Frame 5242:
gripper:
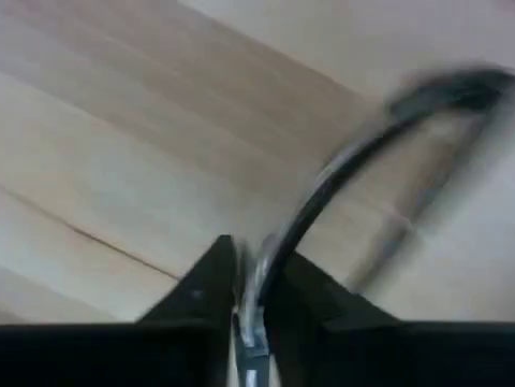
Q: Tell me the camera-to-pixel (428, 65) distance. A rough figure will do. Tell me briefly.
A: In this image, the depth of pixel (428, 65) is roughly 10 cm.
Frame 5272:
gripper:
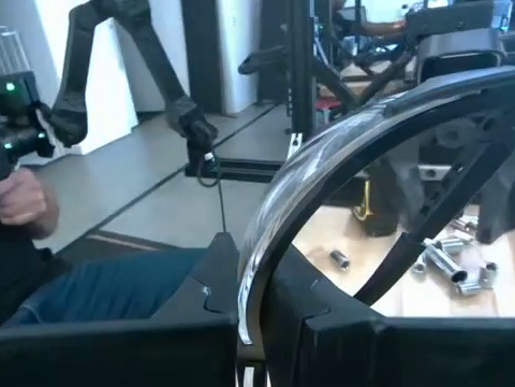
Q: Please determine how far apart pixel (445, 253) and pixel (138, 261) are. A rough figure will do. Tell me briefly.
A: The distance of pixel (445, 253) from pixel (138, 261) is about 51 cm.
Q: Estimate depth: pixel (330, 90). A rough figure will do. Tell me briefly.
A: The estimated depth of pixel (330, 90) from the camera is 61 cm.
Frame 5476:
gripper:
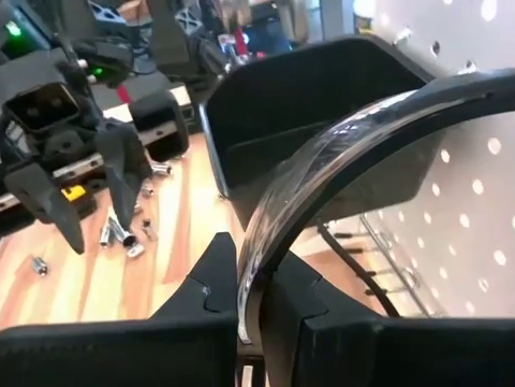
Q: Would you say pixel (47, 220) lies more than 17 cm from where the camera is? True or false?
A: True.
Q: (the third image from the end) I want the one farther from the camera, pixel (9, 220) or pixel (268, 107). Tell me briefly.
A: Of pixel (9, 220) and pixel (268, 107), the one with the larger depth is pixel (9, 220).
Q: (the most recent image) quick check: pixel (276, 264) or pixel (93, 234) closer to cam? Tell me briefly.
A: Between pixel (276, 264) and pixel (93, 234), the lens is nearest to pixel (276, 264).
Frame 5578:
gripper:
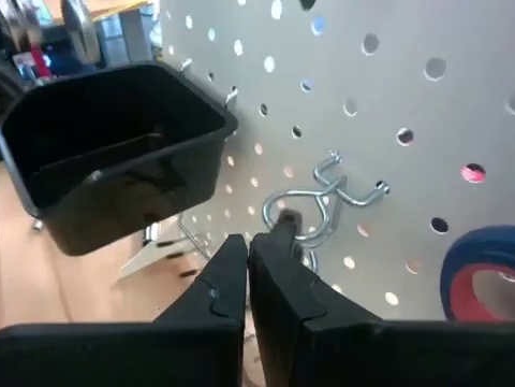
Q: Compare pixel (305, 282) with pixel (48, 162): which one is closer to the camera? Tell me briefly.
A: Out of pixel (305, 282) and pixel (48, 162), closest to the camera is pixel (305, 282).
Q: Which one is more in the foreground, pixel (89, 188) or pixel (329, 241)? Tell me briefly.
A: For pixel (89, 188) versus pixel (329, 241), closer to the camera is pixel (89, 188).
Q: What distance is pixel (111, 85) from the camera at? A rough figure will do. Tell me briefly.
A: Pixel (111, 85) lies at roughly 22 cm from the camera.
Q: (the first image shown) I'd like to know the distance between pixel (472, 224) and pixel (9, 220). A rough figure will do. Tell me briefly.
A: Measured point to point, pixel (472, 224) and pixel (9, 220) are 17 cm apart.
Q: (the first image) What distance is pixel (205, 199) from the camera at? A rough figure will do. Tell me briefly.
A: Pixel (205, 199) sits 12 cm from the camera.
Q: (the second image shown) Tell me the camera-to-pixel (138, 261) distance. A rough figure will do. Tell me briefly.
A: Pixel (138, 261) lies at roughly 66 cm from the camera.
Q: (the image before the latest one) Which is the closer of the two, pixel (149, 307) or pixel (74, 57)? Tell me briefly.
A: Out of pixel (149, 307) and pixel (74, 57), closest to the camera is pixel (74, 57).
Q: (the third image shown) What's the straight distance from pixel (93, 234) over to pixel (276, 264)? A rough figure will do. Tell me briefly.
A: Straight-line distance, pixel (93, 234) to pixel (276, 264): 46 cm.
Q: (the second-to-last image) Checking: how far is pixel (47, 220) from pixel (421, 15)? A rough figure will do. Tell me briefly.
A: Pixel (47, 220) and pixel (421, 15) are 29 cm apart.
